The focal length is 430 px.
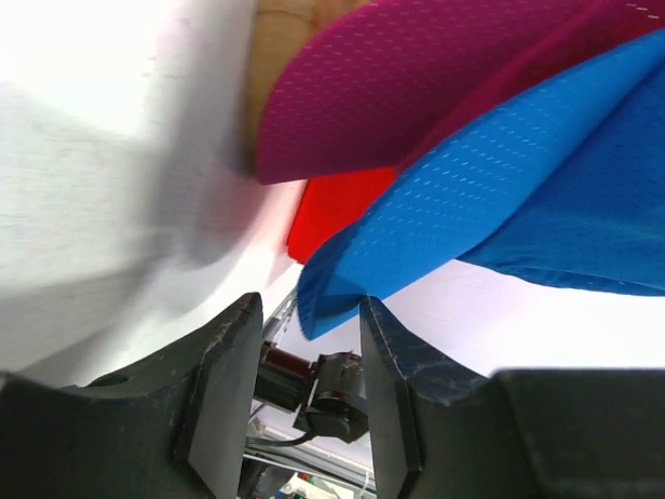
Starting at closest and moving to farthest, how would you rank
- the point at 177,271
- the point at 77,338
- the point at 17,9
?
the point at 17,9
the point at 77,338
the point at 177,271

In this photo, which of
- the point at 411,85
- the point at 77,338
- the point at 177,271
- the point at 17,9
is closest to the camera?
the point at 17,9

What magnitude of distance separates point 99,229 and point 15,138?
0.037m

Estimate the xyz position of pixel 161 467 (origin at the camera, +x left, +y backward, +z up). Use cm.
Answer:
(2.6, -6.2, -3.2)

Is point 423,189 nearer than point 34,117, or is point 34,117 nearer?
point 34,117

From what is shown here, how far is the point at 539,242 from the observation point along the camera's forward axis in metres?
0.168

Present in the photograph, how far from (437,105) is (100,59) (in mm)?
100

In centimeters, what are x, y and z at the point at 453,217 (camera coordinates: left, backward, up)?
(-4.0, -14.1, 1.1)

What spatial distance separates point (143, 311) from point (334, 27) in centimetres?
10.9

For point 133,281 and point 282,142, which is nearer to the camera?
point 133,281

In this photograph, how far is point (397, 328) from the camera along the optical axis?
10.7 cm

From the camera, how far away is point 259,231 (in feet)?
0.902

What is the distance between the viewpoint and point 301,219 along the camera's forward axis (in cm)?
39.2

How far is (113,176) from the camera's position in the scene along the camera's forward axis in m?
0.098

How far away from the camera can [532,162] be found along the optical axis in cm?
13.7

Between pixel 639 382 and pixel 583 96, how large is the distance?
112 millimetres

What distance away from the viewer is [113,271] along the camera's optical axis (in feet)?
0.374

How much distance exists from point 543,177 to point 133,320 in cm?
14.9

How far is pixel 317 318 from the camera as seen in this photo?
14.4 centimetres

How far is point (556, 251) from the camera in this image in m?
0.169

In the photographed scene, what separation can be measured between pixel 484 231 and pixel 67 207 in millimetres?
135

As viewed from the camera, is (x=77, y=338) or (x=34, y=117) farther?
(x=77, y=338)

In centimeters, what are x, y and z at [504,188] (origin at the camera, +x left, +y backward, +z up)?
(-5.7, -14.2, 2.0)
